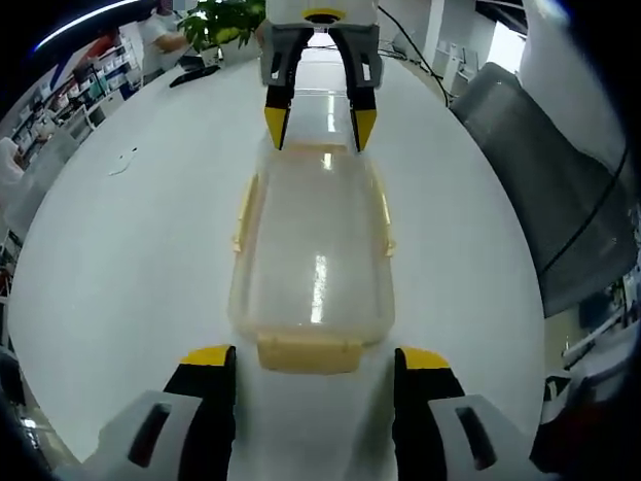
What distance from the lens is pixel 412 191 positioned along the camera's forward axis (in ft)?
0.655

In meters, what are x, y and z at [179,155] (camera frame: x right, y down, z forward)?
(-0.185, -0.115, 0.228)

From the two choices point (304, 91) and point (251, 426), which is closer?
point (251, 426)

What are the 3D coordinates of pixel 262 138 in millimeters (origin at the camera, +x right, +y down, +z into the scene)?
(-69, -124, 237)

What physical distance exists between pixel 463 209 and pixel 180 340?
0.929ft

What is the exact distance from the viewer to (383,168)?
0.701ft

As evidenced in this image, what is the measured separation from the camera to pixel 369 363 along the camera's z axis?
123mm

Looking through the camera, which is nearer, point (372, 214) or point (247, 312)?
point (247, 312)

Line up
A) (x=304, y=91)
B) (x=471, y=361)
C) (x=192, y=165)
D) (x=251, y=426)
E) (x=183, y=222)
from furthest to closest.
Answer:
(x=304, y=91) → (x=192, y=165) → (x=183, y=222) → (x=471, y=361) → (x=251, y=426)

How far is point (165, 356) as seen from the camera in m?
0.114

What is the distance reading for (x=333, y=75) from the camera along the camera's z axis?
38.5 cm

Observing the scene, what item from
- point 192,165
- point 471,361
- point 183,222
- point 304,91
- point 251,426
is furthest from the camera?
point 304,91

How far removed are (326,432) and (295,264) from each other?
12.1cm

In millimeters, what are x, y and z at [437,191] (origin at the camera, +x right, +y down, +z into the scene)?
(124, -53, 203)

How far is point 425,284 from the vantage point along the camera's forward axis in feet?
0.495

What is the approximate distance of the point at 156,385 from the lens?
0.330ft

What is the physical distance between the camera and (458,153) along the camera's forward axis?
0.248m

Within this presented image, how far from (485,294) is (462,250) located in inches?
1.79

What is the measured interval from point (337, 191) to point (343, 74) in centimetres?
39.3

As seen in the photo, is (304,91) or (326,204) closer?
(326,204)

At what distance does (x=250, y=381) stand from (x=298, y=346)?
0.144 ft

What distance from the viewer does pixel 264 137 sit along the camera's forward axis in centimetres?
23.8

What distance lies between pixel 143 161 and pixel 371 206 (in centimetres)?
32.6
